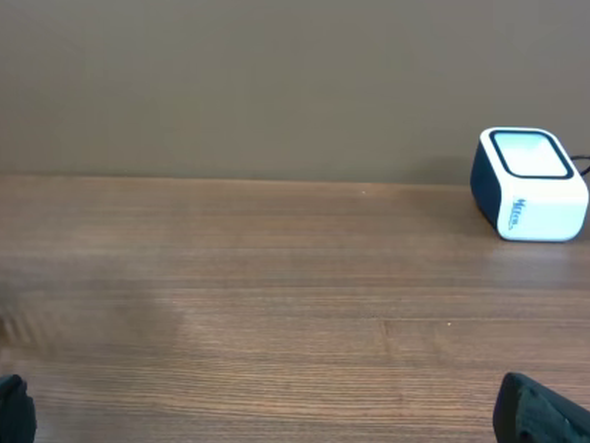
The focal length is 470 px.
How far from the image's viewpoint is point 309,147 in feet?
2.051

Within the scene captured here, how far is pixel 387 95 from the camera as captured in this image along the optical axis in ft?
1.947

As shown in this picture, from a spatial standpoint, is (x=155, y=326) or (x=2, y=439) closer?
(x=2, y=439)

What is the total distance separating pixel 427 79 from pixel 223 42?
253 millimetres

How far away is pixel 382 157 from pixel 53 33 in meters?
0.442

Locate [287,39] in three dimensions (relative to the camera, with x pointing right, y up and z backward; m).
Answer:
(-0.010, 0.217, -0.559)

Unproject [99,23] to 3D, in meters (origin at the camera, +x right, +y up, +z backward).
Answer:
(-0.235, 0.237, -0.545)

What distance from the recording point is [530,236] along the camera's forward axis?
0.501 metres

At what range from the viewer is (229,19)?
0.547 metres

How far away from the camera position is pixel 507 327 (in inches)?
14.91

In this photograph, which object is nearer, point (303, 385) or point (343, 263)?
point (303, 385)

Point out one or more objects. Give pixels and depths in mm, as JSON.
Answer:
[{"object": "scanner", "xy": [532, 187], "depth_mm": 483}]

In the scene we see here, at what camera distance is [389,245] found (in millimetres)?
483

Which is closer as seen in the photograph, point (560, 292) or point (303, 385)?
point (303, 385)

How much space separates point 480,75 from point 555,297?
0.970ft

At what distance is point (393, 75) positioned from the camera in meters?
0.582

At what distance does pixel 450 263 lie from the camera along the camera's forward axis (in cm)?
45.8

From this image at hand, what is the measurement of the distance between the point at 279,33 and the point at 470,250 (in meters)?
0.329
